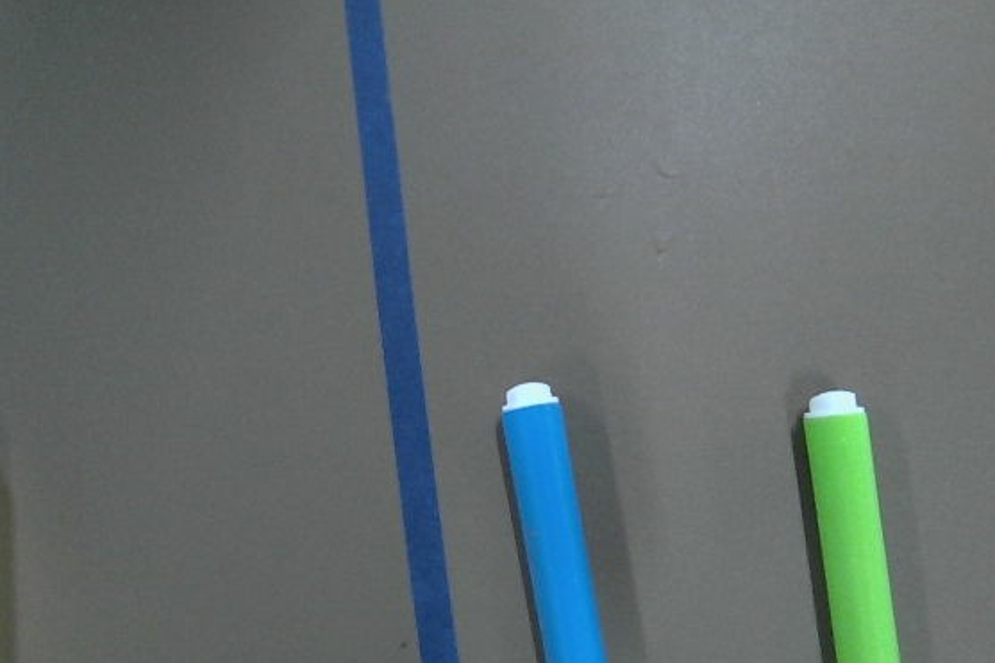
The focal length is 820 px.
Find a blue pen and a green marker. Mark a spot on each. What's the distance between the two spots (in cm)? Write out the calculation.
Blue pen: at (535, 438), depth ≈ 20.9 cm
Green marker: at (836, 426), depth ≈ 20.7 cm
Difference across the image ≈ 7.6 cm
Depth difference = 20.9 - 20.7 = 0.2 cm
Straight-line distance = √(difference across the image² + depth difference²) = √(7.6² + 0.2²) = 7.6 cm
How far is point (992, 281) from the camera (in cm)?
22.4
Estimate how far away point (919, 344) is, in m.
0.223
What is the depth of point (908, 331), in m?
0.223
